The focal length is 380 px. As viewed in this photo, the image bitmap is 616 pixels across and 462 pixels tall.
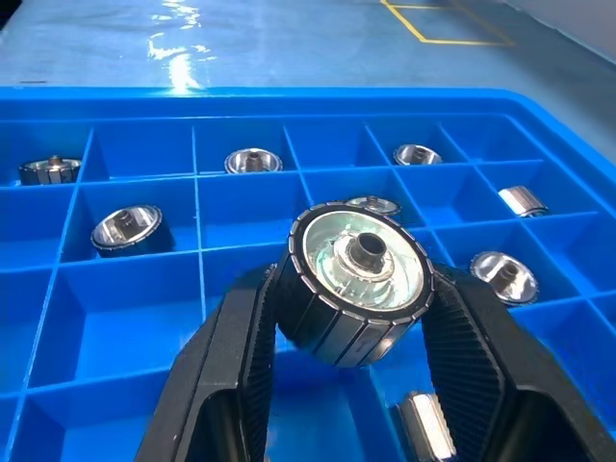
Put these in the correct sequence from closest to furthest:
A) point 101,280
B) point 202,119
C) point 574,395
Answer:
point 574,395
point 101,280
point 202,119

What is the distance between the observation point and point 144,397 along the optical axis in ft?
0.407

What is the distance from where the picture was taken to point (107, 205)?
17.6 centimetres

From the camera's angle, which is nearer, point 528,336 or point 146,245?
point 528,336

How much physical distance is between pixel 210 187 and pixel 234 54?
0.284 metres

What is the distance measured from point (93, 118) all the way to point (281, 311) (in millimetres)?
159

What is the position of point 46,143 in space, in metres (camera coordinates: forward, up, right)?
(0.188, 0.044, -0.128)

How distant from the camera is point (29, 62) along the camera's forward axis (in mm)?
341

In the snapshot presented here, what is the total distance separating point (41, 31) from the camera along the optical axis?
0.387 m

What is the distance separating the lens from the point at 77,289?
14.8 centimetres

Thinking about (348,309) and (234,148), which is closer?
(348,309)

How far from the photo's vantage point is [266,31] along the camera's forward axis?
0.470 m

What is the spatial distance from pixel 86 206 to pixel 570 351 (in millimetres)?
226

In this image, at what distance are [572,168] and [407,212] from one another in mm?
105

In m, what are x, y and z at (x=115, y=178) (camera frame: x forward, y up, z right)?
(0.209, 0.029, -0.103)

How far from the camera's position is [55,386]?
10.8 cm

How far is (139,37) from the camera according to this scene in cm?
40.7

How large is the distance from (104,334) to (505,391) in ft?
0.499

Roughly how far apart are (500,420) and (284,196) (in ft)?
0.491

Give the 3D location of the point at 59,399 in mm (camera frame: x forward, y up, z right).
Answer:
(112, -50, -73)

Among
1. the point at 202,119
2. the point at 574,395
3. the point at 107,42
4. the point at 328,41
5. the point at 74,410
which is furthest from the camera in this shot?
the point at 328,41

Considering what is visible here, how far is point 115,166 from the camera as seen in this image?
0.205 m

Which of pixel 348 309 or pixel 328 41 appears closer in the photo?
pixel 348 309
